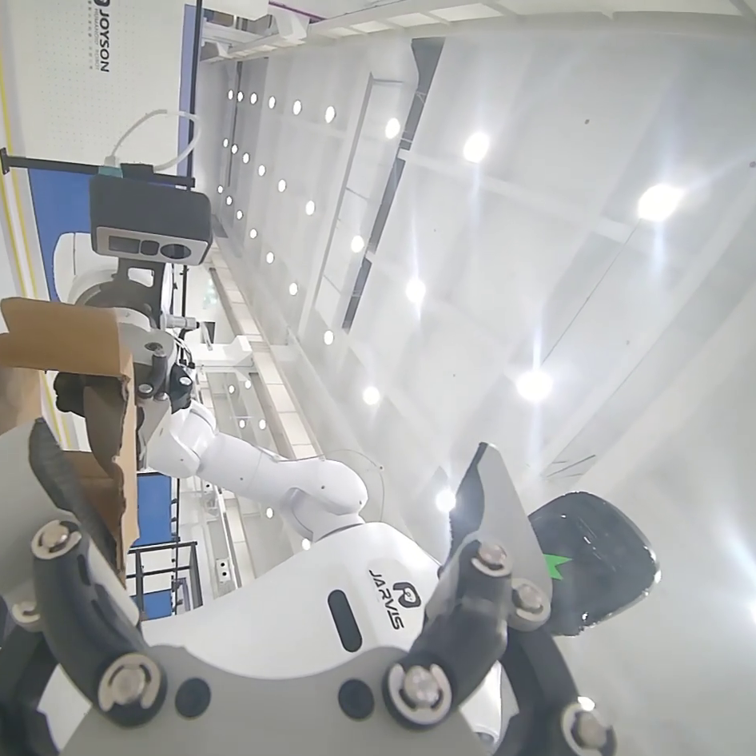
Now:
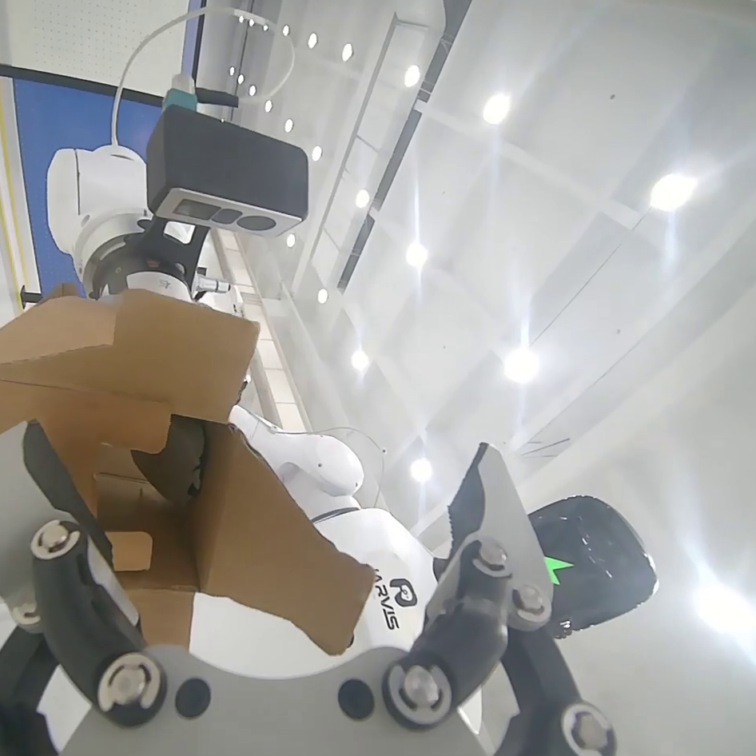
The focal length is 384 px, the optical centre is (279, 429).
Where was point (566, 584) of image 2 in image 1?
[569, 581]
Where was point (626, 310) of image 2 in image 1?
[631, 320]
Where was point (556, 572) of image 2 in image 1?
[558, 568]
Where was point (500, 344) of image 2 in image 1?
[510, 366]
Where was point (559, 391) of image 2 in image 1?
[576, 407]
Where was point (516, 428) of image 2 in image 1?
[538, 449]
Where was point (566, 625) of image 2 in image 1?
[578, 623]
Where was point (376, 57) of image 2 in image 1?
[357, 116]
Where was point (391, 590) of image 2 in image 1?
[395, 592]
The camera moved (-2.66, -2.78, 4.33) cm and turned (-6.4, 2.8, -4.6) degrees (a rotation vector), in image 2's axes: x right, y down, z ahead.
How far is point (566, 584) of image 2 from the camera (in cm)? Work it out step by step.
Match in image 1: (569, 581)
Lens distortion: too large to triangulate
Estimated depth ≈ 46.7 cm
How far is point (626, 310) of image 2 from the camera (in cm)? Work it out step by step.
Match in image 1: (631, 320)
Lens distortion: too large to triangulate
Estimated depth ≈ 325.9 cm
